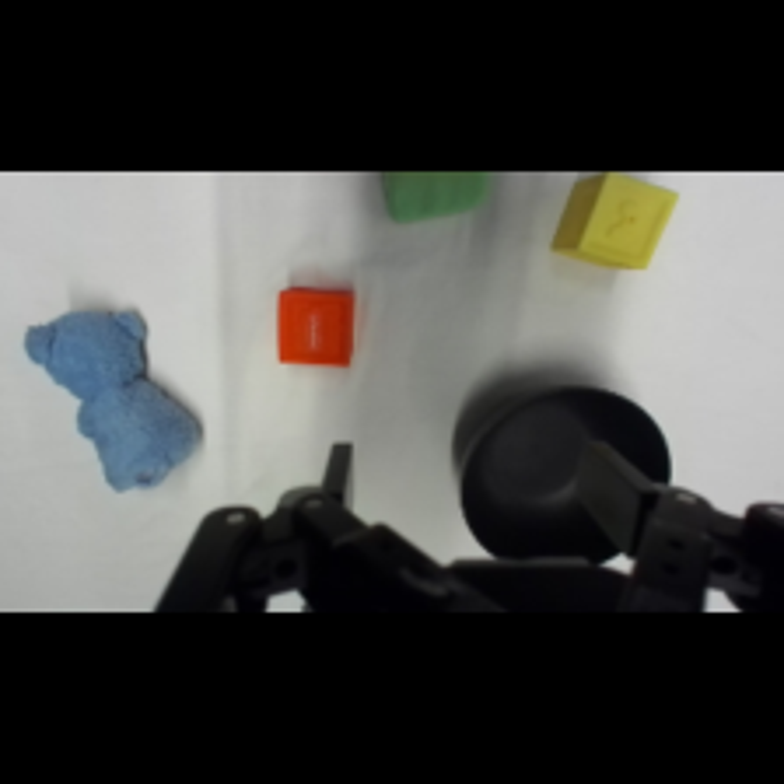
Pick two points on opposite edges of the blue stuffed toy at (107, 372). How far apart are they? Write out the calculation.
True span ≈ 14.1 cm
Endpoints: (72, 316), (168, 471)
Span in pixels = √((168 − 72)² + (471 − 316)²) = 182 px
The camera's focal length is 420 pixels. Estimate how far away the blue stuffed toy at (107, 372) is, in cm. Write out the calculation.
Distance from the camera = focal length × true span / span in pixels = 420 × 14.1 / 182 = 32.5 cm
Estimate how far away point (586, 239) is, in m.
0.314
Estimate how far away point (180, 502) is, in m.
0.423
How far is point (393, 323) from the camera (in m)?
0.375
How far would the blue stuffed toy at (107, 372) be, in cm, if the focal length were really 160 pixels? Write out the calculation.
Distance from the camera = focal length × true span / span in pixels = 160 × 14.1 / 182 = 12.4 cm
